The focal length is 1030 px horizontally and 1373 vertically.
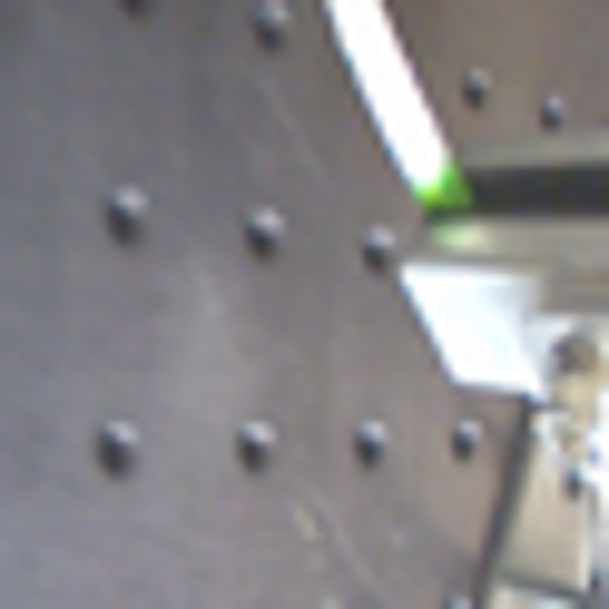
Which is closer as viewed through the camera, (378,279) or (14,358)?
(14,358)

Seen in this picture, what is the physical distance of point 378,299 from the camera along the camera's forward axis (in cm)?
18.0

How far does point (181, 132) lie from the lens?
15.2cm

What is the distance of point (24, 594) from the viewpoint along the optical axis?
13.6 cm

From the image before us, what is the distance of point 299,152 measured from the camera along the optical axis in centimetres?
16.7

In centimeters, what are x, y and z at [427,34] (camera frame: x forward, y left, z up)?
(18.7, -2.3, 3.7)

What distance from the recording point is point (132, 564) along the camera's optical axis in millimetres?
147

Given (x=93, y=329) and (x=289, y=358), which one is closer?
(x=93, y=329)

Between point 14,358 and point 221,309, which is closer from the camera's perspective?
point 14,358

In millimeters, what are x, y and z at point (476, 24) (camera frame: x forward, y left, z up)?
(196, -34, 41)

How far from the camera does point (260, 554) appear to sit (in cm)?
16.3

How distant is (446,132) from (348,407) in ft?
0.147

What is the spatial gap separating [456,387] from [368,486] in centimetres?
2.6

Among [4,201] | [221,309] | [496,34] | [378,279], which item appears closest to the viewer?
[4,201]

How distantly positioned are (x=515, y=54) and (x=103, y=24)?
96mm

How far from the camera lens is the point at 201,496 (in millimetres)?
156

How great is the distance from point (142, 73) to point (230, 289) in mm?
29

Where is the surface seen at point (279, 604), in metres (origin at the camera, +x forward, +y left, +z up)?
(0.166, 0.004, -0.037)

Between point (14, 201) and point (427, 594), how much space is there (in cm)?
9.8

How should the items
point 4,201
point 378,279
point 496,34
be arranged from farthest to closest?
1. point 496,34
2. point 378,279
3. point 4,201

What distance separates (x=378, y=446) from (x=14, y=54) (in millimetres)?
84

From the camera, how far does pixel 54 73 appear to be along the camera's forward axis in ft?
0.452

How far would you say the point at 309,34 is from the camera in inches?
6.62
